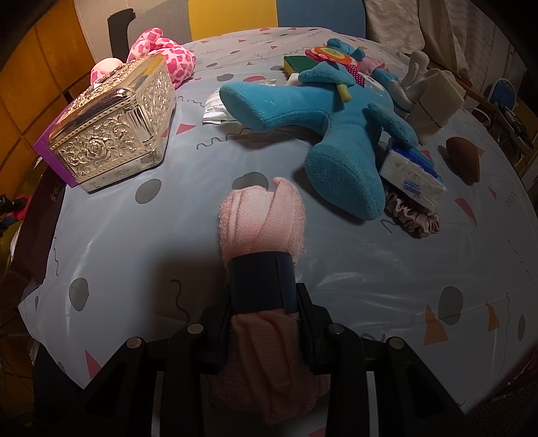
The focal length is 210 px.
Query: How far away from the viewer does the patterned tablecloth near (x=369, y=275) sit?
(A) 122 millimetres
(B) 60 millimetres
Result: (A)
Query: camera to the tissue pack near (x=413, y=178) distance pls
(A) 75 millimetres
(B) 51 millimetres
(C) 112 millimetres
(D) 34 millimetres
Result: (C)
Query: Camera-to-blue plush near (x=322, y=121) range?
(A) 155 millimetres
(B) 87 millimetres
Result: (A)
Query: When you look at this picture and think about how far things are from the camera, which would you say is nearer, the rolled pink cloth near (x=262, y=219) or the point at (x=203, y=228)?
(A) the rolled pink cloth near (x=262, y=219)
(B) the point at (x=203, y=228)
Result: (A)
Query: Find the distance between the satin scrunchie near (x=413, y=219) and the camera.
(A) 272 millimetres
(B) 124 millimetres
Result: (B)
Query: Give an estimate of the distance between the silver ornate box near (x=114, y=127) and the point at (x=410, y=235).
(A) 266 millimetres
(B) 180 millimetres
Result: (A)
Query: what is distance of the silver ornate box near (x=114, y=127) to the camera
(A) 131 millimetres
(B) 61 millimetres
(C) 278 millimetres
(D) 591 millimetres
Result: (A)
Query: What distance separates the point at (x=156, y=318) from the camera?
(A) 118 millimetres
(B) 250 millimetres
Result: (A)
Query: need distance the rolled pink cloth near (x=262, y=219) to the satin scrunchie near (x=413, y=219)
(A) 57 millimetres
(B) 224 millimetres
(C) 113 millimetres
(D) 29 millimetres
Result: (C)
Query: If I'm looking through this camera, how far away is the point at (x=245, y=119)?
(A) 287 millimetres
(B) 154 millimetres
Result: (B)
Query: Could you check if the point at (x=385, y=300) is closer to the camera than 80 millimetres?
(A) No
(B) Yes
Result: (A)
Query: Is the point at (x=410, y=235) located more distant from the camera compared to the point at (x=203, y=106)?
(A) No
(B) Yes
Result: (A)
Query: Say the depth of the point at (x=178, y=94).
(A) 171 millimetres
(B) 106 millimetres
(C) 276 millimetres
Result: (C)
